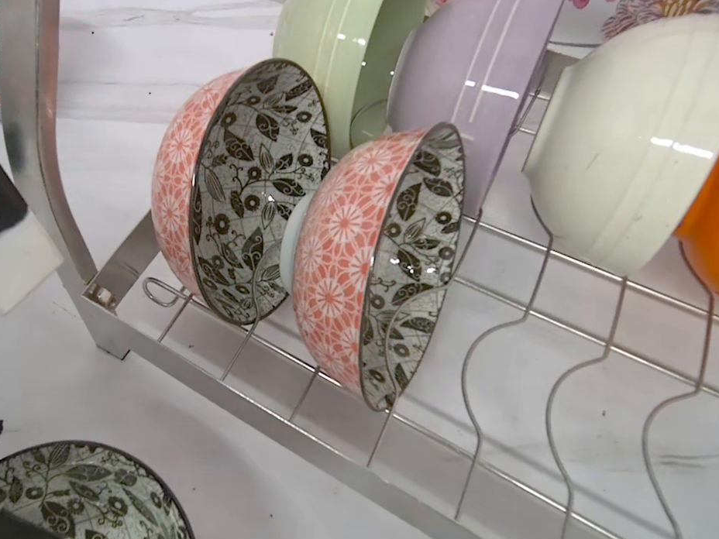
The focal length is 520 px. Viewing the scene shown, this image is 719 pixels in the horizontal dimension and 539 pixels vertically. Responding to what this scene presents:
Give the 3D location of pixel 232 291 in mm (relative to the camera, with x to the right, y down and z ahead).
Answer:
(-68, 11, 263)

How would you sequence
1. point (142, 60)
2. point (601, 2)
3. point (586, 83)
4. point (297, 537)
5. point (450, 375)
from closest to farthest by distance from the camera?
point (297, 537), point (586, 83), point (450, 375), point (142, 60), point (601, 2)

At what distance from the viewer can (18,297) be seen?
0.443 feet

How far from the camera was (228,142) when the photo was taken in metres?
0.274

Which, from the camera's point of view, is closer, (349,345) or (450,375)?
(349,345)

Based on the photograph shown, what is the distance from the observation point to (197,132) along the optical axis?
19.8 centimetres

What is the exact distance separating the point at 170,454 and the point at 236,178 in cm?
14.6

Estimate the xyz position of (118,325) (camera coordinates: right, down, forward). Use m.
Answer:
(-0.118, 0.025, 0.233)

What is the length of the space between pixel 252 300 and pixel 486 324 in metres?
0.141

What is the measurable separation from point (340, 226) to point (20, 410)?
0.685ft

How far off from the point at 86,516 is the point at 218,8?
43.8 cm

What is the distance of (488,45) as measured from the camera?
252 millimetres

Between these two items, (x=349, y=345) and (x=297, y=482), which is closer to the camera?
(x=349, y=345)

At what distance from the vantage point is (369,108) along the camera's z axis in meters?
0.299

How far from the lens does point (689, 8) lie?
461 mm

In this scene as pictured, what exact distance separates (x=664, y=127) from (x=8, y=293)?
9.93 inches

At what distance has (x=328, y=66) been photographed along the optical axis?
269mm

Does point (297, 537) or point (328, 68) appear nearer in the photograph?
point (297, 537)

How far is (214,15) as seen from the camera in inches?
18.96

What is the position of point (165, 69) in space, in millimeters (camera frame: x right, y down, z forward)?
(-171, -163, 431)

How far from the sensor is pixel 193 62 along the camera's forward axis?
44.0 cm

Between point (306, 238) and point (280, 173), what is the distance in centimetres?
10.5

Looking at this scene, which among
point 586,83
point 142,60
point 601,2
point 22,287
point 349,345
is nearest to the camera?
point 22,287
